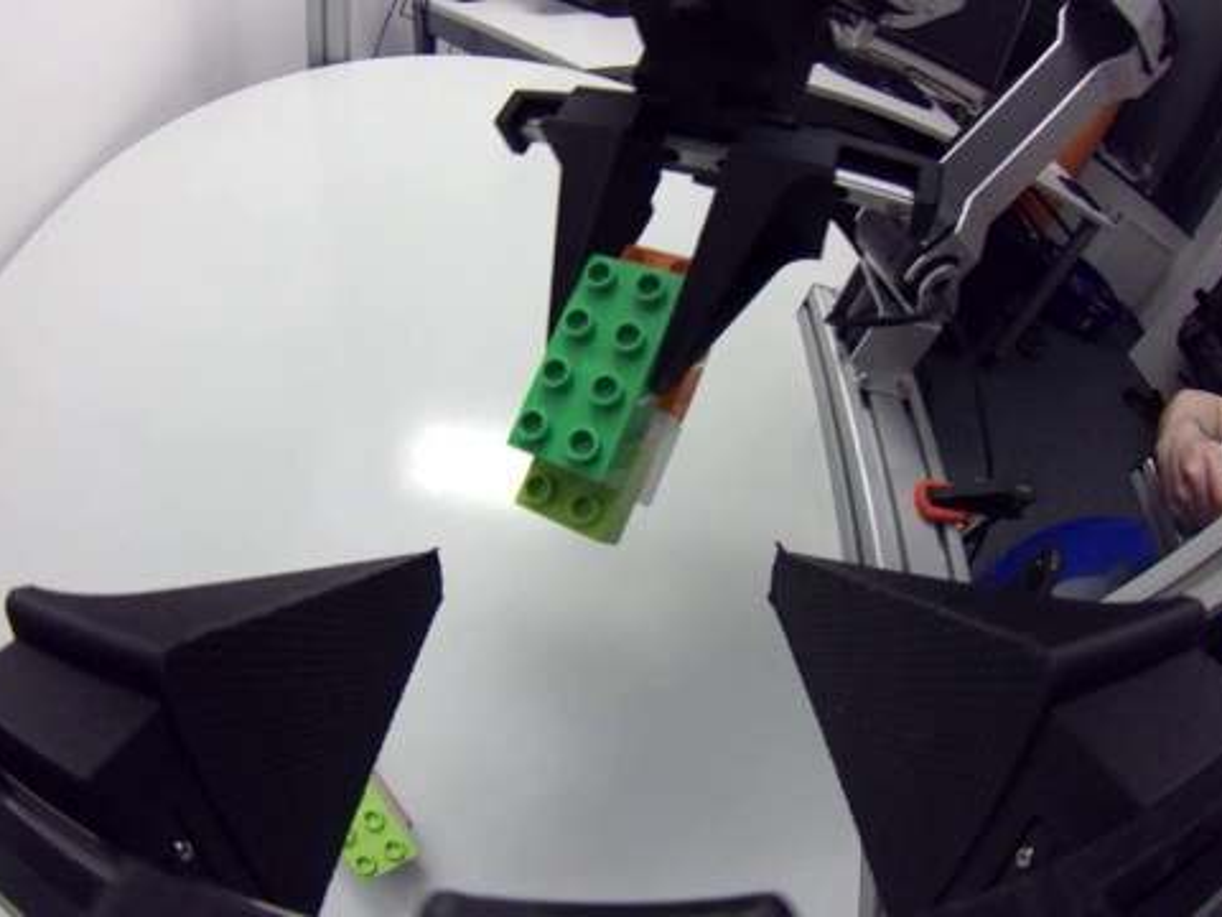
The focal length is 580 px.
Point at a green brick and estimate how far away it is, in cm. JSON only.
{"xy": [586, 408], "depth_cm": 15.7}
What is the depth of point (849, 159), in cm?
15.8
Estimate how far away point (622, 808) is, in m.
0.242
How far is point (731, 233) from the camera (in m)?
0.152
